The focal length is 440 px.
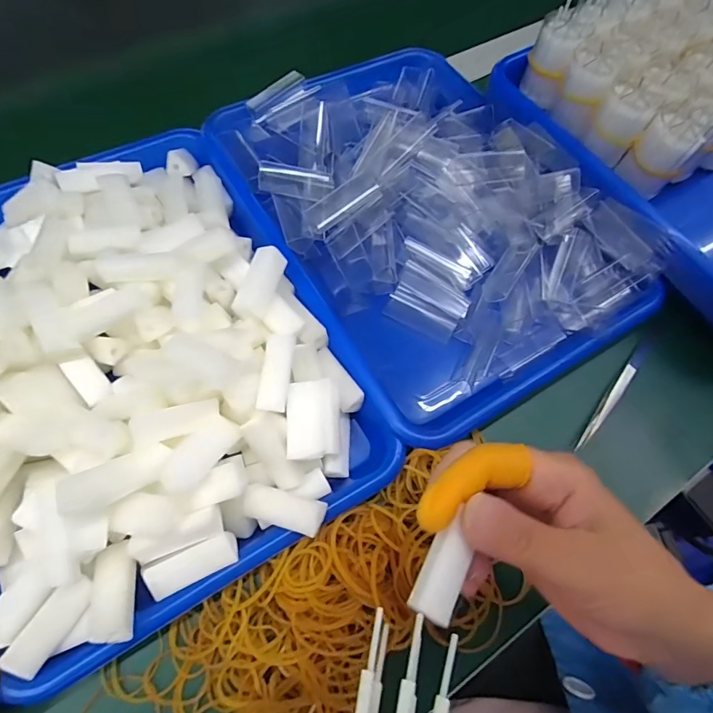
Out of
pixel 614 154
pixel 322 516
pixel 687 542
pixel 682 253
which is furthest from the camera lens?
pixel 687 542

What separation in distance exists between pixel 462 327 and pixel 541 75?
247 mm

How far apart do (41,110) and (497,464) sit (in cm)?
71.5

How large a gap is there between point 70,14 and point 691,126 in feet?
2.308

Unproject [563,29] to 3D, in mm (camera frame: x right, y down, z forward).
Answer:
(167, -264, 357)

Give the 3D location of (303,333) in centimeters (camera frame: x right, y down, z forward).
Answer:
(-3.5, -1.5, 29.5)

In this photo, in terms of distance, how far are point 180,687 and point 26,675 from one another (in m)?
0.074

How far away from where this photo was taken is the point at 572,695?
0.295 meters

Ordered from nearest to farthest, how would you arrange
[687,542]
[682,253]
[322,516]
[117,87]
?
[322,516], [682,253], [687,542], [117,87]

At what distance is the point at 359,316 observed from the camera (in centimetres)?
33.5

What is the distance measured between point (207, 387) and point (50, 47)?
0.598 m

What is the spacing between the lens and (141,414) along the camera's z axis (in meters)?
0.243

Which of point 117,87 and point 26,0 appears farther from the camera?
point 117,87

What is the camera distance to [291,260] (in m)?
0.322

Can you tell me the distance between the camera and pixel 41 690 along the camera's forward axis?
0.708 ft

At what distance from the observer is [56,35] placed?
56.2cm

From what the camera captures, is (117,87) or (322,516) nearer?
(322,516)

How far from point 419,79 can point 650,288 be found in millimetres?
271

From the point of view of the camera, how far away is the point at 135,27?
607 mm

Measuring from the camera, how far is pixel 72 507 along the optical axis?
208 mm

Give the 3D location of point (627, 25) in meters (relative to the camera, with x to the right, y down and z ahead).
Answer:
(0.223, -0.272, 0.363)

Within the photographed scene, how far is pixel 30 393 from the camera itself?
0.251 meters

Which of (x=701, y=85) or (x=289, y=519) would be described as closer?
(x=289, y=519)
